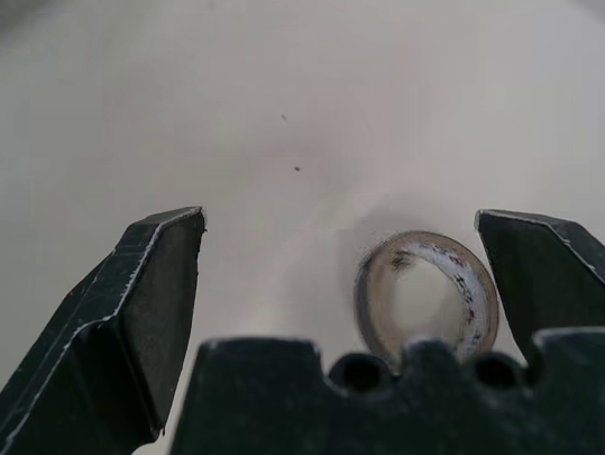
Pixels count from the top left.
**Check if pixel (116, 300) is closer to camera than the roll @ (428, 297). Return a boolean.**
true

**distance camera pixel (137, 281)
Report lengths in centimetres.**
About 6.4 centimetres from the camera.

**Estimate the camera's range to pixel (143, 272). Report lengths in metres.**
Maybe 0.066 metres.

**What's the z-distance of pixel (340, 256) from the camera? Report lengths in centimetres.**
It's roughly 17.8 centimetres from the lens.

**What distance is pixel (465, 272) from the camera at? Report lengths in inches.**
7.1 inches or so.

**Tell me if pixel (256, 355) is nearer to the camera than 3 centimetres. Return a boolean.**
false

